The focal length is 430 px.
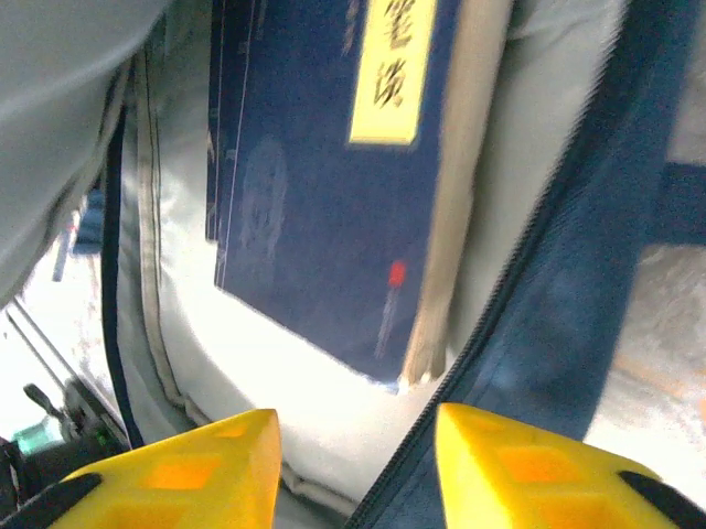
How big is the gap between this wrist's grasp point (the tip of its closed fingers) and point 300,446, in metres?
0.184

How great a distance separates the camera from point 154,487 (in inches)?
2.56

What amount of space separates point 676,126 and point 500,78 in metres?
0.061

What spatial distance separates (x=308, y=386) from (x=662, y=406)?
171 millimetres

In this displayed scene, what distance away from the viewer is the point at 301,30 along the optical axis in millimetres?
169

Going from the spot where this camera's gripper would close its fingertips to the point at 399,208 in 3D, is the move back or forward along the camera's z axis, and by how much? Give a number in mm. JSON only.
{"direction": "forward", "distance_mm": 45}

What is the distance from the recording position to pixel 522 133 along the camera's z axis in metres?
0.156

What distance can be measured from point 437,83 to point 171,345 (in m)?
0.295

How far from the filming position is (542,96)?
15.1 cm

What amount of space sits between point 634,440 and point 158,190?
0.316m

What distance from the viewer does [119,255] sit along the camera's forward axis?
315 millimetres

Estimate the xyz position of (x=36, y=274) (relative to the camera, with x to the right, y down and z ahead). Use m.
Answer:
(-0.373, 0.013, 0.500)

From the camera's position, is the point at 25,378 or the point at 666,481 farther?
the point at 25,378

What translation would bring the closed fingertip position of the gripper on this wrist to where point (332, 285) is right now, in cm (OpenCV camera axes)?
(-1.0, -2.7, 6.9)

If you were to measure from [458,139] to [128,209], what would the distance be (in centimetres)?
27.2

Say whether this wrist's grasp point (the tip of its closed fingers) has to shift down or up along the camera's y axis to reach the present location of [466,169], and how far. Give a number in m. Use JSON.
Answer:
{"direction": "up", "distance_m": 0.066}

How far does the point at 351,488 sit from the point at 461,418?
0.595ft

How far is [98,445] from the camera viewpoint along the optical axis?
0.407 m

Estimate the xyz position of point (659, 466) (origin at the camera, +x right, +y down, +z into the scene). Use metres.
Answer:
(0.109, 0.073, 0.153)

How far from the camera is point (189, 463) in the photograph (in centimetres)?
7.1

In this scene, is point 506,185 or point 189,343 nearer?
point 506,185

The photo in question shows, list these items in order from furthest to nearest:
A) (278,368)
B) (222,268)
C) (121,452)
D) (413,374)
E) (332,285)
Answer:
(121,452) → (278,368) → (222,268) → (332,285) → (413,374)

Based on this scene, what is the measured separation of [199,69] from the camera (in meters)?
0.265

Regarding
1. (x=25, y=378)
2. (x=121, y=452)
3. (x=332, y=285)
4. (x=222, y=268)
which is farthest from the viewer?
(x=25, y=378)

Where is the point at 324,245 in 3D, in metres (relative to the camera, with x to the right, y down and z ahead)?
(-0.012, -0.007, 0.165)

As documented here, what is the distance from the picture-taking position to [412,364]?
0.449 ft
